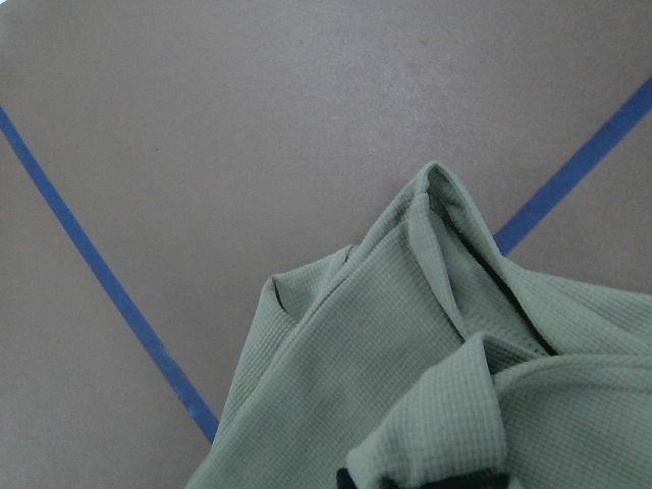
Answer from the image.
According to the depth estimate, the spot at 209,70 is 29.2 centimeters from the camera.
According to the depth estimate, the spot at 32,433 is 27.3 centimeters from the camera.
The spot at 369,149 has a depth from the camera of 24.1 centimeters.
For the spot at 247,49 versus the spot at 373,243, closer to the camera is the spot at 373,243.
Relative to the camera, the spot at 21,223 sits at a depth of 31.8 centimeters.
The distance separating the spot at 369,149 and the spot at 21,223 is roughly 24.3 centimeters.
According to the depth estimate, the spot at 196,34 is 30.3 centimeters from the camera.
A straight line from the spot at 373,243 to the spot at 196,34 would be 19.0 centimeters long.
